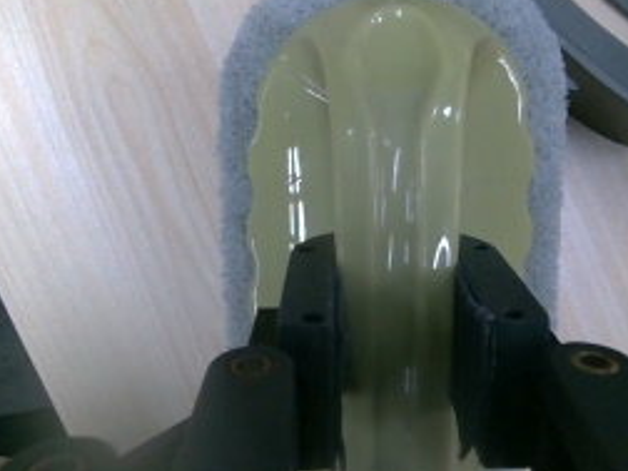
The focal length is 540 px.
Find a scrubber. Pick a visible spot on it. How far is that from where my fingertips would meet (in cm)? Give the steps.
Where the fingertips would meet: pixel (382, 288), depth ≈ 11.2 cm
Scrubber: pixel (394, 78), depth ≈ 8.9 cm
Forward = object depth − fingertip depth = 8.9 − 11.2 = -2.3 cm
Right of the fingertips ≈ 0.0 cm
Down from the fingertips ≈ -3.6 cm
Total distance = √(forward² + right² + down²) = √((-2.3)² + 0.0² + (-3.6)²) = 4.3 cm
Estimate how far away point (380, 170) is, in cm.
8.9
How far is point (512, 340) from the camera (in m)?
0.076
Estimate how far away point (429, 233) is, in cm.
9.0
